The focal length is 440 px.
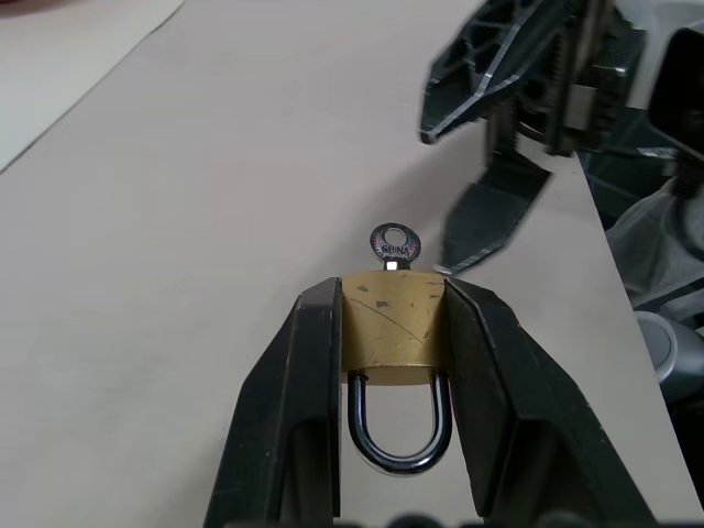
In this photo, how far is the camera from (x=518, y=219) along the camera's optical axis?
0.16 meters

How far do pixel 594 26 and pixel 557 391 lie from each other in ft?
0.39

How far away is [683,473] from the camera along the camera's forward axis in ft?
0.64

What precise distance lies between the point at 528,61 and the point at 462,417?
0.344 feet

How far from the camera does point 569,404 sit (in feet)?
0.21

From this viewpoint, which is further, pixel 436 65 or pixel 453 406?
pixel 436 65

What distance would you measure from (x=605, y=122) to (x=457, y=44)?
55 millimetres

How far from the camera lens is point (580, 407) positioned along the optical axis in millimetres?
63

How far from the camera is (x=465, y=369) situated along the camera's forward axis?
0.08 metres

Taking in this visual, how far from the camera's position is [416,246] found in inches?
4.51

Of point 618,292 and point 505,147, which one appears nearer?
point 505,147

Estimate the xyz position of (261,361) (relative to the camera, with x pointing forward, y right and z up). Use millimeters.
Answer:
(72, -15, -16)

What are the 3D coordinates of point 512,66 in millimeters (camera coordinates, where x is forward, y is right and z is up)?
(126, 47, 58)

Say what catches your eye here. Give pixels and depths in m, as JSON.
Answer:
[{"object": "small silver key", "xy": [395, 246], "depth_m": 0.113}, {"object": "brass padlock", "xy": [393, 331], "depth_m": 0.088}]

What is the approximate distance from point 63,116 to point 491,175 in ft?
0.93

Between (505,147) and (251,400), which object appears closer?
(251,400)

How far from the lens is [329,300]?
0.279ft

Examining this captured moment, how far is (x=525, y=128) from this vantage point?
16.2 cm
